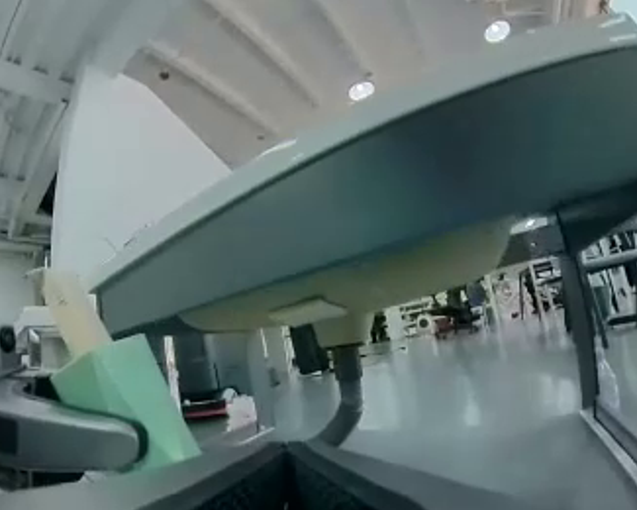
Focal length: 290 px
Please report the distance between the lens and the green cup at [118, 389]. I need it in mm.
Close to 127 millimeters.
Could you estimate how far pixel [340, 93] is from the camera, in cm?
Depth: 658.4 centimeters.
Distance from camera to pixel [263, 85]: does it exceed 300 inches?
no
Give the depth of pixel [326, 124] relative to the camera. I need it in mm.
Close to 215 millimeters.
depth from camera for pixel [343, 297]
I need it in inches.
Approximately 12.1 inches.
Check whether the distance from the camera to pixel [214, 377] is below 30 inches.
no
